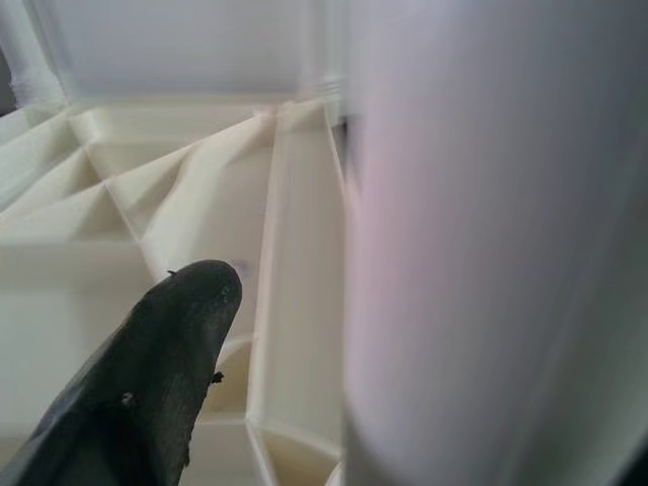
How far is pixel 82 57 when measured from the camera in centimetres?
48.4

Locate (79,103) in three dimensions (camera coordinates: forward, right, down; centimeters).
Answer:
(49.1, -29.7, -16.3)

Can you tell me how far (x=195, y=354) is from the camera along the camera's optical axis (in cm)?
7.3

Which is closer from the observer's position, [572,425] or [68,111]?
[572,425]

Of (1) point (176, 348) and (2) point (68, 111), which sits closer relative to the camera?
(1) point (176, 348)

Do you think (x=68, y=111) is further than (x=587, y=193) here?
Yes

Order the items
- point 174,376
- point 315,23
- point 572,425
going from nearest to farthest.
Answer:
point 174,376 → point 572,425 → point 315,23

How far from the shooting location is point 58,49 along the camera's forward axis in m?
0.477

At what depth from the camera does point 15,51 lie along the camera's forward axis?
428 mm

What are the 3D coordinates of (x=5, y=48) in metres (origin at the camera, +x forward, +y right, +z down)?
(0.425, -0.333, -0.198)

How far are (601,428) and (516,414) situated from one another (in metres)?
0.018

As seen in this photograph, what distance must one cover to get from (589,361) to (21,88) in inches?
22.08

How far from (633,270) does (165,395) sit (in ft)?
0.305

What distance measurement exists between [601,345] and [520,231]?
0.030 meters

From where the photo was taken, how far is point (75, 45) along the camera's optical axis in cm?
47.9

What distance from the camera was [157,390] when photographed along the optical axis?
62 mm

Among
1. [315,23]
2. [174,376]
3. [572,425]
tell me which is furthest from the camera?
[315,23]

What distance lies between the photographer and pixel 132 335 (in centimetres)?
6.7

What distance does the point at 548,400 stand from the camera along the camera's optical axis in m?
0.093

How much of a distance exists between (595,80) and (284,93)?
0.421m

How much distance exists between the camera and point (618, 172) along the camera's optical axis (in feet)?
0.273

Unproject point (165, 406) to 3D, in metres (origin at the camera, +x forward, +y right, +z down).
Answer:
(0.063, -0.025, 0.026)

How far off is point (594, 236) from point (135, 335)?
9.2cm
